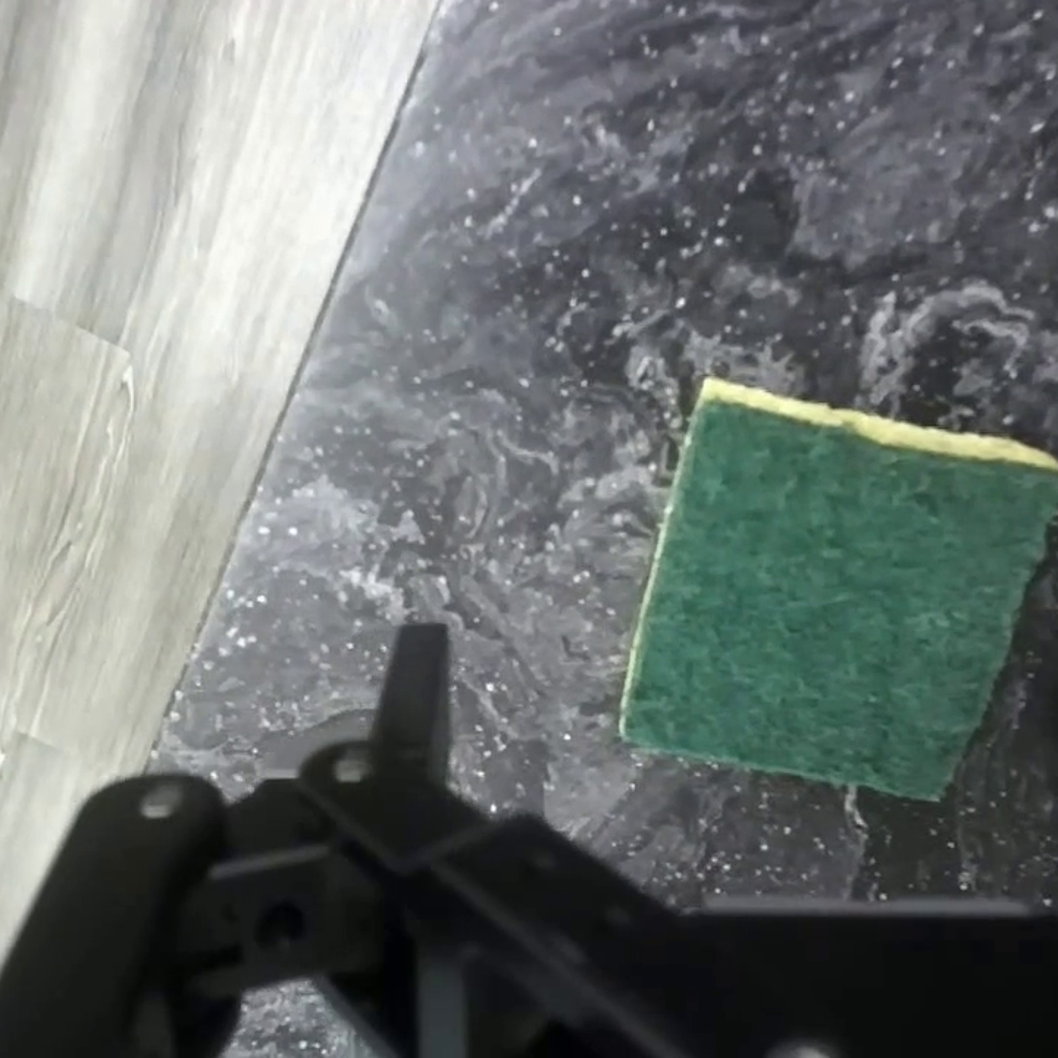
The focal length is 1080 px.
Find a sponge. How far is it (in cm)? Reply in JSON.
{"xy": [851, 538], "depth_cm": 20.8}
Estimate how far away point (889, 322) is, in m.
0.207
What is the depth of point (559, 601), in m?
0.240
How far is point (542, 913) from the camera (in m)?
0.085
